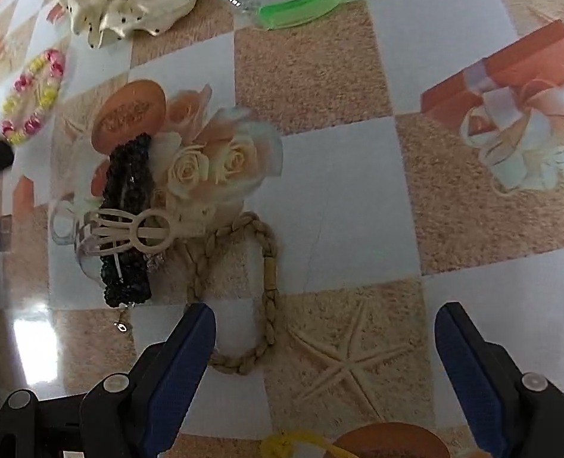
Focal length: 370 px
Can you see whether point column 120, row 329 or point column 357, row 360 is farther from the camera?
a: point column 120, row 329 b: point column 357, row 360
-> a: point column 120, row 329
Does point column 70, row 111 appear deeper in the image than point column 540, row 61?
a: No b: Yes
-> b: Yes
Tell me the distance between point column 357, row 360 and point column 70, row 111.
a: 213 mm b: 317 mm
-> a: 213 mm
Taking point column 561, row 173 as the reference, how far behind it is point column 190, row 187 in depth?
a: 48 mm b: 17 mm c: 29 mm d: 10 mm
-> a: 48 mm
